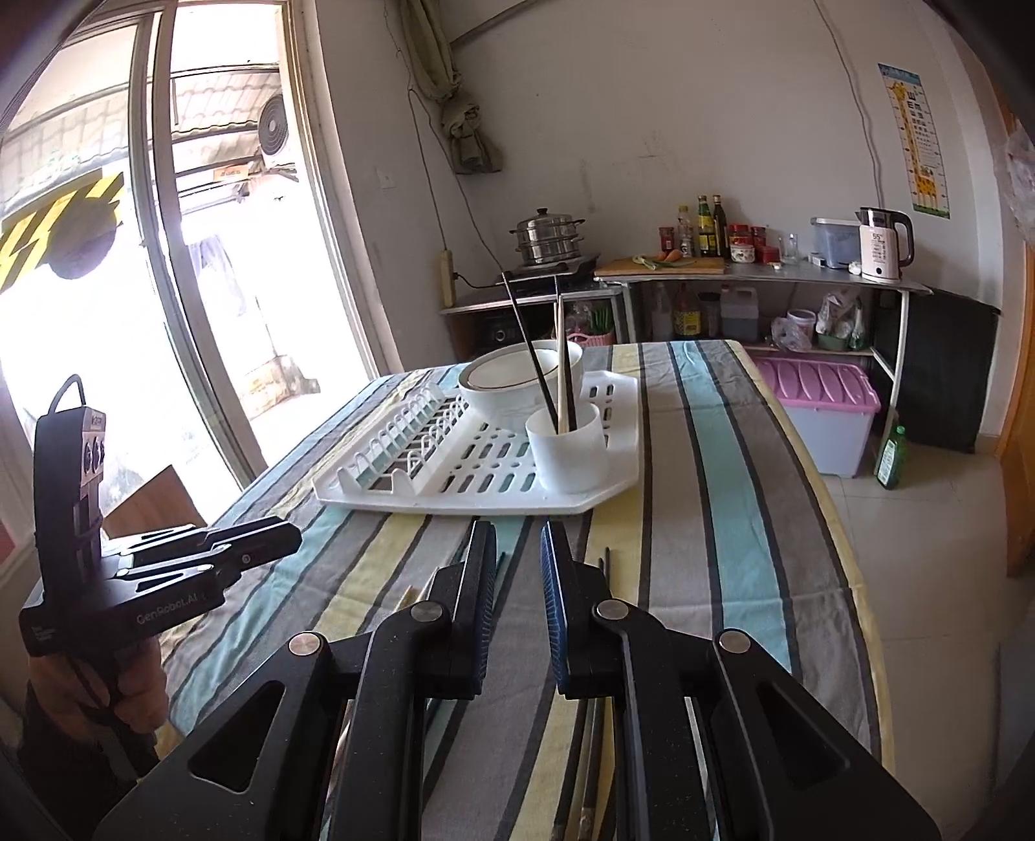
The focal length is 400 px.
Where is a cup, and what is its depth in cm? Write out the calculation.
Position in the image: (570, 453)
Opposite edges: (534, 458), (606, 440)
Size in pixels = sqrt((606 - 534)^2 + (458 - 440)^2) = 74 px
Physical size: about 6.4 cm
Distance = focal length * physical size / size in pixels = 400 * 6.4 / 74 = 34.6 cm
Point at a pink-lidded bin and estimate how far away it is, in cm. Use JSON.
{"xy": [822, 389], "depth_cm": 106.9}
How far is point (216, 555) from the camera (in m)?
0.144
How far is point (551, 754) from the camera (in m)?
0.167
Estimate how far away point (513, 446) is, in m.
0.460
